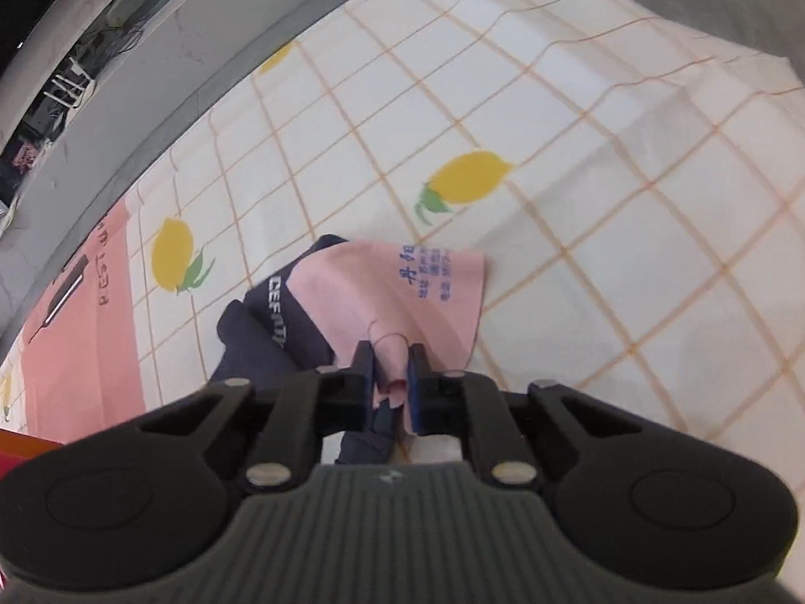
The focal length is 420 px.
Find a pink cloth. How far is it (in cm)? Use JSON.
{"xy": [391, 297], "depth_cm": 15.6}
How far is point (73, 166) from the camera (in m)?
1.274
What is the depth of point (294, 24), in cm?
120.0
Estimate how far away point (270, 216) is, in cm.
24.6
